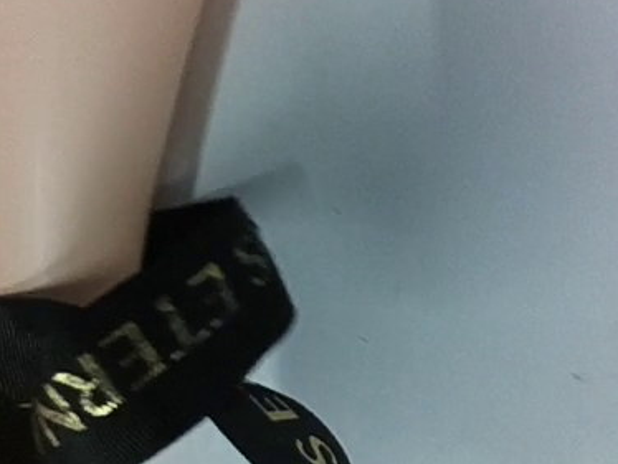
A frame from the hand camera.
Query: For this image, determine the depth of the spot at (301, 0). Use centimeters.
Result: ~13 cm.
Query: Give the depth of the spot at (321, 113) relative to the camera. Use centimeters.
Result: ~13 cm.
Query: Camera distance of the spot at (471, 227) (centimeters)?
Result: ~12 cm.
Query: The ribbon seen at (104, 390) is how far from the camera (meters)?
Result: ~0.10 m.
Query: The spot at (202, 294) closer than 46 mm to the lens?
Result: No.
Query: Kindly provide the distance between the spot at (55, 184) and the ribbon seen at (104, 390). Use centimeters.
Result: ~4 cm.
